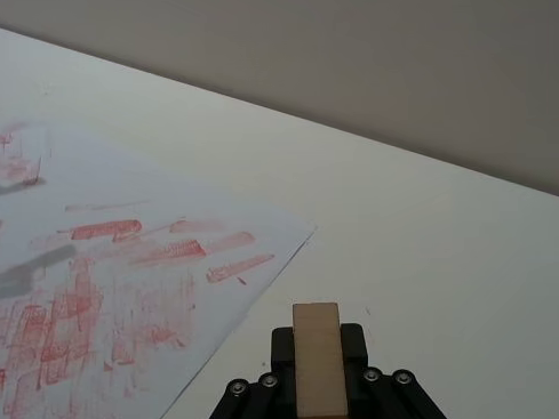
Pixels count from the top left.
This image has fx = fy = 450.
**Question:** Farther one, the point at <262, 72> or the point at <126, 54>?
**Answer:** The point at <126, 54>.

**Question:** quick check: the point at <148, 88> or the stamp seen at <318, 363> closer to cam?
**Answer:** The stamp seen at <318, 363>.

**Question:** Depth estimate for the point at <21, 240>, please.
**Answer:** About 28.5 cm.

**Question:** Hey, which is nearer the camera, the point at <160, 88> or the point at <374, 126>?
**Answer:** The point at <374, 126>.

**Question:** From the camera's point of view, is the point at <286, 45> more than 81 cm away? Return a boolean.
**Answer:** False

